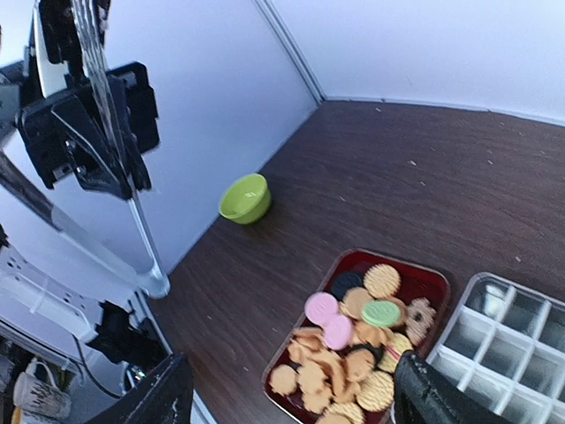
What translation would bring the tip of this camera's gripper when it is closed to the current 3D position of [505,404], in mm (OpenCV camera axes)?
(194, 119, 86)

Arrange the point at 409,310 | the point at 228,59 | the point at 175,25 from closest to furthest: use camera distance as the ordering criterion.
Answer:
the point at 409,310
the point at 175,25
the point at 228,59

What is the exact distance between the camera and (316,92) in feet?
2.71

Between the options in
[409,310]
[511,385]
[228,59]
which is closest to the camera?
[511,385]

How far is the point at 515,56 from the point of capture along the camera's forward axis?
0.36m

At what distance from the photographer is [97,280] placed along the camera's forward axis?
605 millimetres

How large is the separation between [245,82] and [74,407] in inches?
36.68

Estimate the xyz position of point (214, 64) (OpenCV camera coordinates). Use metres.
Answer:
(-0.172, -0.342, 0.639)

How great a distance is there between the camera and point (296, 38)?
2.329 feet

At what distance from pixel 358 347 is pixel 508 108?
51.2 centimetres

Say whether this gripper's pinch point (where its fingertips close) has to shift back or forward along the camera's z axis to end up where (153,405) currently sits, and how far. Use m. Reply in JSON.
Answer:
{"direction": "back", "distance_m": 0.029}

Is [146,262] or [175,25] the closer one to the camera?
[175,25]

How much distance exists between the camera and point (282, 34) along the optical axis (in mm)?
707

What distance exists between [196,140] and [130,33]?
296 mm

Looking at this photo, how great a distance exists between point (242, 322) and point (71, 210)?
0.43 meters

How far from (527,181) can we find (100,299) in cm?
90.1

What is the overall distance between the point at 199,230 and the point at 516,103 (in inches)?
30.27

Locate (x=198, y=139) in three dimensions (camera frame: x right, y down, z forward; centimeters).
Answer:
(-20.9, -16.6, 67.3)

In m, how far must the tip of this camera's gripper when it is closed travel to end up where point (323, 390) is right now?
0.27

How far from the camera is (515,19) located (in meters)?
0.32

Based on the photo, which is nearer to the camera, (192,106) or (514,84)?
(514,84)

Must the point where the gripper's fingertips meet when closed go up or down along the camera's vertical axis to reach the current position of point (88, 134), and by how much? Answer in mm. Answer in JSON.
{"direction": "up", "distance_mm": 95}

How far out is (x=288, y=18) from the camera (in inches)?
26.16

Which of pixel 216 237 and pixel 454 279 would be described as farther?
pixel 216 237

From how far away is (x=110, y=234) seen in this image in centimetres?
59.9

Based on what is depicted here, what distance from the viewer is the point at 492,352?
239mm

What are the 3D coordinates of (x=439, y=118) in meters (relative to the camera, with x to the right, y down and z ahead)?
(0.303, -0.181, 0.526)
